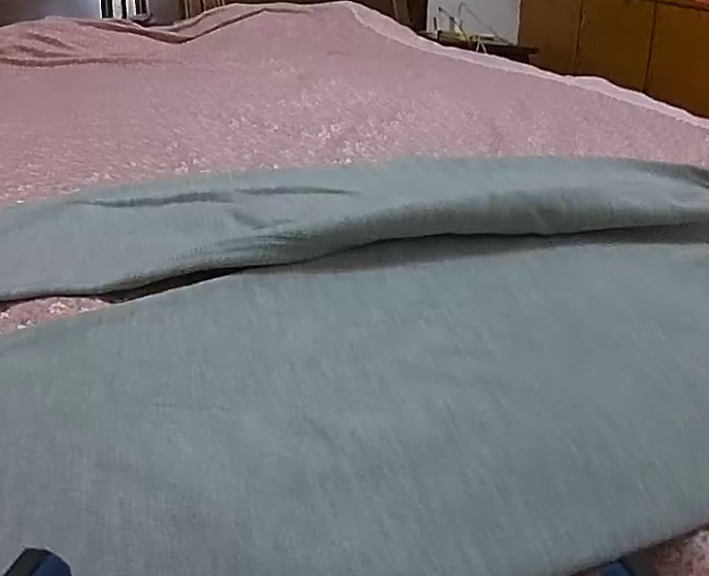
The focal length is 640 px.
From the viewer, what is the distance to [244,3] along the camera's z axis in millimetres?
2326

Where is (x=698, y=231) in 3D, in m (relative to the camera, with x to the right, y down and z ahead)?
(0.244, -0.047, 0.407)

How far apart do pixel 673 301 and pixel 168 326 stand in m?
0.27

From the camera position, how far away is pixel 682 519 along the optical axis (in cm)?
21.2

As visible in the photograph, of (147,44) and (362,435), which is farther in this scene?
(147,44)

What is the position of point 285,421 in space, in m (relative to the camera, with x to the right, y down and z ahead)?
(-0.025, 0.049, 0.227)

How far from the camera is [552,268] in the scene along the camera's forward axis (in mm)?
338

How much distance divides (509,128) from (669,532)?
57.8 cm

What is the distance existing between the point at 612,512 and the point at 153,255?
0.826ft

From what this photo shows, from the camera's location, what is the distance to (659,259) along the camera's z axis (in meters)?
0.36

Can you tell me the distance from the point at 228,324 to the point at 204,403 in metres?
0.05

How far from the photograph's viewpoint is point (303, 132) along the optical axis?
2.071 feet

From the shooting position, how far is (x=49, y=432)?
21.1cm

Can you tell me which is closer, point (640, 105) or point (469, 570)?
point (469, 570)

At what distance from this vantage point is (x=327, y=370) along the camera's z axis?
253mm

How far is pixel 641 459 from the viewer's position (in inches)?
9.11

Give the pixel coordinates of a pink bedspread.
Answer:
[256, 104]

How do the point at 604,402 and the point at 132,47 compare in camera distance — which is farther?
the point at 132,47
